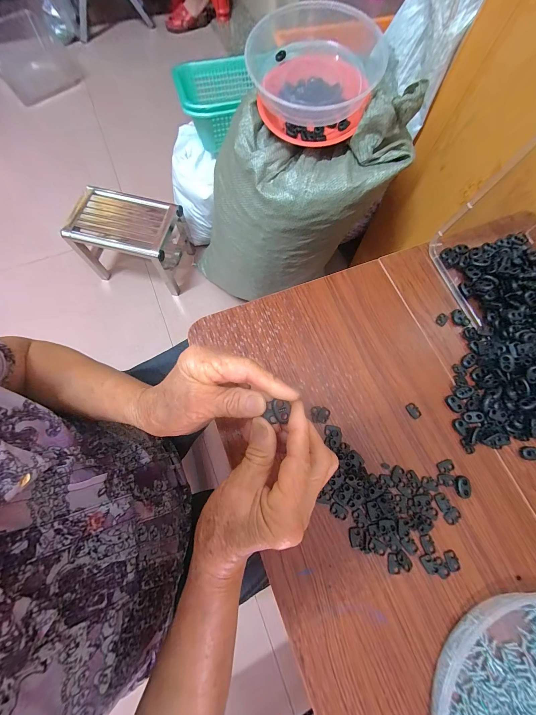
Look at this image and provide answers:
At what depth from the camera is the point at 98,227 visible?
786 mm

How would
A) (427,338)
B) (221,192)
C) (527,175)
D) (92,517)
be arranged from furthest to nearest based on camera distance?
(221,192)
(527,175)
(427,338)
(92,517)

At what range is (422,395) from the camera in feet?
1.064

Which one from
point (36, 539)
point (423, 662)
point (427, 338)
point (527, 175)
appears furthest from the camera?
point (527, 175)

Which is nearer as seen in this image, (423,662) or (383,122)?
(423,662)

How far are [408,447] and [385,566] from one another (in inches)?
4.78

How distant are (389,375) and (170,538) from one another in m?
0.318

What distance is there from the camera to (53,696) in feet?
0.539

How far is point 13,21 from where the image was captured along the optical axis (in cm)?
124.0

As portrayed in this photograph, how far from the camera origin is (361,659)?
0.814 feet

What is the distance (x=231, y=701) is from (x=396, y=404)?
803 mm

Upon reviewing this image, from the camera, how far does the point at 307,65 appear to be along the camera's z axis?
1.553ft

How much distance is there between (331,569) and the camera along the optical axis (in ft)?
0.875

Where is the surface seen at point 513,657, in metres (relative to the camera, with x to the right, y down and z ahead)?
(0.230, 0.281, 0.248)

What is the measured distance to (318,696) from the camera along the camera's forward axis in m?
0.240

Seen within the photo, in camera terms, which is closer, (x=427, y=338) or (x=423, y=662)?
(x=423, y=662)

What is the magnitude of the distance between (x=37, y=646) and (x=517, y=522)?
0.431m

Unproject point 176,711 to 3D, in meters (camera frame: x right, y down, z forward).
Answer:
(-0.065, 0.250, 0.187)

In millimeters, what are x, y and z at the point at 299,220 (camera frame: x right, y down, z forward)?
(60, -261, 505)

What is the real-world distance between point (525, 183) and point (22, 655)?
771 mm

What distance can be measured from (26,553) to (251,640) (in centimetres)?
76.3

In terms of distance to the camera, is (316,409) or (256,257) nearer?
(316,409)

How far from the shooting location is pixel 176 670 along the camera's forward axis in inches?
7.75
